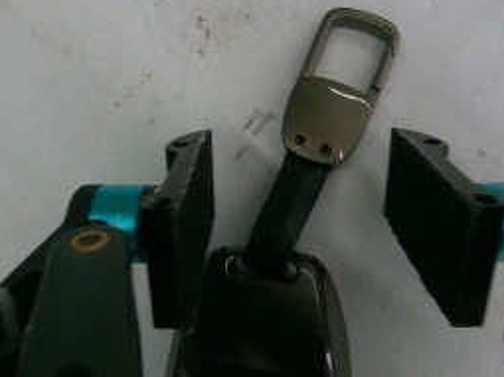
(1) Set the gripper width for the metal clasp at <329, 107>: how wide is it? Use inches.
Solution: Close to 0.8 in.
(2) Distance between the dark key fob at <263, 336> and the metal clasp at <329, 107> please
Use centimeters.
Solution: They're about 5.4 cm apart.
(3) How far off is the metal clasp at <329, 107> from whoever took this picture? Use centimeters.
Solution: Approximately 10.6 cm.
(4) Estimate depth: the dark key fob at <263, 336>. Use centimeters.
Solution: It's roughly 8.9 cm from the lens.
